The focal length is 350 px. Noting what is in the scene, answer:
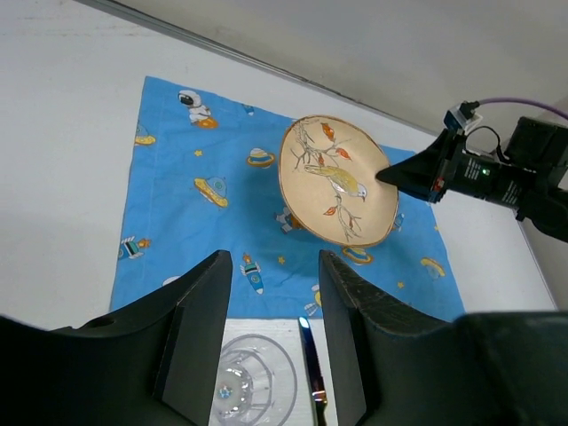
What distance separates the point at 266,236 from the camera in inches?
18.96

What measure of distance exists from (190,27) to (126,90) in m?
0.208

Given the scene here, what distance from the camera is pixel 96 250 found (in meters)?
0.377

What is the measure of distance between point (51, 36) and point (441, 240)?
2.343 ft

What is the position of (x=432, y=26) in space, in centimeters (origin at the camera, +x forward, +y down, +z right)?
(64.5, -36.0, 27.4)

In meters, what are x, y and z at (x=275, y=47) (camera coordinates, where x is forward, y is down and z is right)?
(0.664, -0.328, -0.021)

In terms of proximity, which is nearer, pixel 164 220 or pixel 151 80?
pixel 164 220

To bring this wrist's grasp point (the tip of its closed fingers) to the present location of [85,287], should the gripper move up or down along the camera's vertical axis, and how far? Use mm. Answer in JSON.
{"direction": "down", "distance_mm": 55}

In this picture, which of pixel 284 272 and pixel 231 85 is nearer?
pixel 284 272

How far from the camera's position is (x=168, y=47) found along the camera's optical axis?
576 millimetres

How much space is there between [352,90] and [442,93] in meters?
0.211

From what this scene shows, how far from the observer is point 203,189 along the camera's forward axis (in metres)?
0.470

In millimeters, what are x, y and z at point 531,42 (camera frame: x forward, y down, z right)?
(686, -351, 489)

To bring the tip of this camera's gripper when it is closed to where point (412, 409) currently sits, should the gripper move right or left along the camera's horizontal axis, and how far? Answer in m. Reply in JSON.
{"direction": "right", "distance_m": 0.024}

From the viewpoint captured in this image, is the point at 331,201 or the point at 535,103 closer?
the point at 331,201

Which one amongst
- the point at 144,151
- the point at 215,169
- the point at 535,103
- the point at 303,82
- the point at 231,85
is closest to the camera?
the point at 144,151

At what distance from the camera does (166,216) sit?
1.409ft

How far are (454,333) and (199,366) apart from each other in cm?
7.8

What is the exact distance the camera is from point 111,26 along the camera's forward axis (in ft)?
1.779

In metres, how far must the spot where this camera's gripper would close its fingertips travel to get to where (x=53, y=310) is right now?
0.296

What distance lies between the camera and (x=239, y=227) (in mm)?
468

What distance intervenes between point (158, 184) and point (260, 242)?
15.3cm

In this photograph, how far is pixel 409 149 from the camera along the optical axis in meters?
0.763

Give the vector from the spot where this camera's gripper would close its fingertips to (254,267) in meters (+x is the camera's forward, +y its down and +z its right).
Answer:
(0.302, 0.048, -0.036)

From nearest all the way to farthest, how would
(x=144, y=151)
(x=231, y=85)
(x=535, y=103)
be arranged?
(x=144, y=151)
(x=231, y=85)
(x=535, y=103)

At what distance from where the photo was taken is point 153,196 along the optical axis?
43.5 cm

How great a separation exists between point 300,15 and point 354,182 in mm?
332
